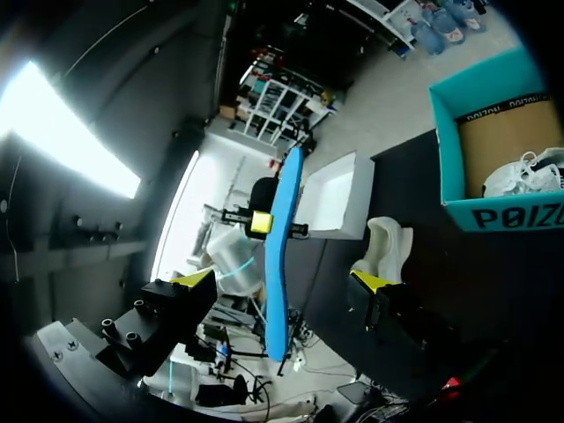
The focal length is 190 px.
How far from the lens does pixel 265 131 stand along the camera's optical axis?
5.23m

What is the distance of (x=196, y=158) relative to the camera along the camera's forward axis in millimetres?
4660

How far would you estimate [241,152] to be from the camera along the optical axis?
514.0cm

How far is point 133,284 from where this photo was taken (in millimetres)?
3684

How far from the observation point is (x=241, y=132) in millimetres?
5046

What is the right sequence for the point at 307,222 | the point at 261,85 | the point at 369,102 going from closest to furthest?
the point at 307,222
the point at 369,102
the point at 261,85

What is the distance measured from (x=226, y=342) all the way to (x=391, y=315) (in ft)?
7.58

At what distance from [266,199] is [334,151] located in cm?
274.8

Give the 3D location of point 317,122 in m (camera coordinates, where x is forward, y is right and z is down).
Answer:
(3.898, 0.775, -1.955)

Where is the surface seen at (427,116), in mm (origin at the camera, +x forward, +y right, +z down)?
(1165, 1309, -827)

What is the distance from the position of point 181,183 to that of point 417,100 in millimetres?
5149

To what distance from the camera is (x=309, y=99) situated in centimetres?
306.7

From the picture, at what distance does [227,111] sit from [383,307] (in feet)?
17.50

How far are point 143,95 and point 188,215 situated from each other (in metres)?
3.24

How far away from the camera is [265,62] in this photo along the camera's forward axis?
2408 millimetres

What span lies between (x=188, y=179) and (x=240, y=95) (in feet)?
8.38

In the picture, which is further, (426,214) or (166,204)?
(166,204)

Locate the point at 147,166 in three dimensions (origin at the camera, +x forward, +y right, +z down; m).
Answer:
(3.536, -3.256, -0.979)

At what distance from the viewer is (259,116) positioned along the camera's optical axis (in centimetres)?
445.8

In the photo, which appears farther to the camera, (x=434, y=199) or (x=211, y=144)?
(x=211, y=144)

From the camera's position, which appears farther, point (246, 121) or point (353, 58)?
point (246, 121)

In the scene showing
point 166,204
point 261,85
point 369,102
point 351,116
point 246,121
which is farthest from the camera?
point 246,121

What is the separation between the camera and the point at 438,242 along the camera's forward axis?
0.31 m
